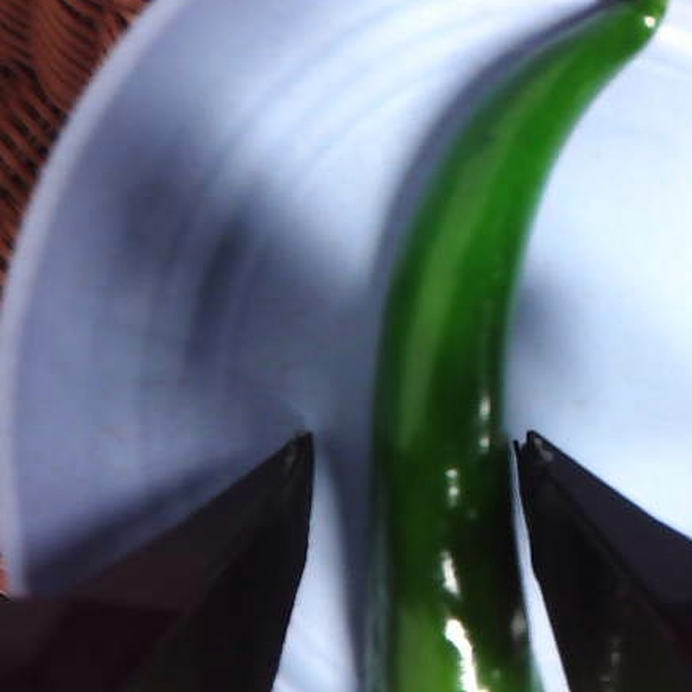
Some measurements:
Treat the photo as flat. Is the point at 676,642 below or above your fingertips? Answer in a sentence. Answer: The point at 676,642 appears below the fingertips in the photo.
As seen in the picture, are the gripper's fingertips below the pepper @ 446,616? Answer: No.
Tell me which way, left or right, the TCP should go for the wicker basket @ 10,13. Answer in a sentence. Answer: Measured against the claw, the wicker basket @ 10,13 lies left.
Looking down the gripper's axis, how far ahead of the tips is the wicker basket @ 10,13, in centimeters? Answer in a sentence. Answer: Along where the gripper points, the separation between its tips and the wicker basket @ 10,13 is 8.8cm.
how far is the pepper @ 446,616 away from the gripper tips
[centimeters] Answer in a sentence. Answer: Measured from the fingertips, the pepper @ 446,616 is 2.7cm away.
